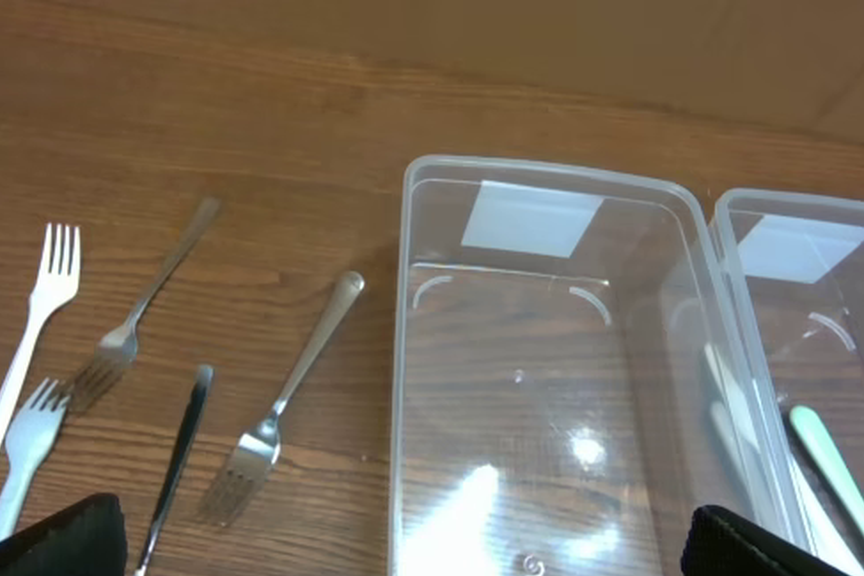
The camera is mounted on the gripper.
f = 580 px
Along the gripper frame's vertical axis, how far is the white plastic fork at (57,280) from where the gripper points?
down: 73 mm

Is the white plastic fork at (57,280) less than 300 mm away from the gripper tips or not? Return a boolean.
false

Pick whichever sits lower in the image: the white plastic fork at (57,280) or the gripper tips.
the gripper tips

